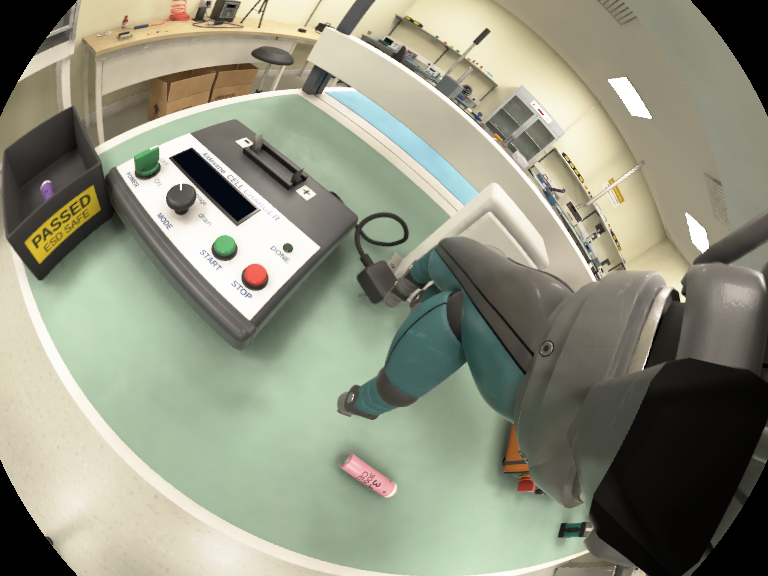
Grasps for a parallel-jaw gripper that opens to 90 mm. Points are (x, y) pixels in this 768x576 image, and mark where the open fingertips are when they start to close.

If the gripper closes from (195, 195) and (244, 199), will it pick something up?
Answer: No

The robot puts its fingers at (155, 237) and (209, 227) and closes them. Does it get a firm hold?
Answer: No

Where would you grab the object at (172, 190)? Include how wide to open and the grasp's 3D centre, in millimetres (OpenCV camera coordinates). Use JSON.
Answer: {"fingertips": [[155, 211], [206, 204]], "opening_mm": 49, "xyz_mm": [-173, -69, 160]}

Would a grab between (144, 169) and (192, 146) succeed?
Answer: No

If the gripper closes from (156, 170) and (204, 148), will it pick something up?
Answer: No

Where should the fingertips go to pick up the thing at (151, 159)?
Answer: [[121, 181], [171, 154]]

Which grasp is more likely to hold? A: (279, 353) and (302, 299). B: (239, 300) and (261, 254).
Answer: B

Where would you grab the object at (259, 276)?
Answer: [[232, 271], [277, 285]]

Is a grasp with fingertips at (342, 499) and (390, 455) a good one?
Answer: Yes

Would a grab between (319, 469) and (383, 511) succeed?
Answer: No

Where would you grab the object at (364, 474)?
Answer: [[354, 491], [376, 460]]

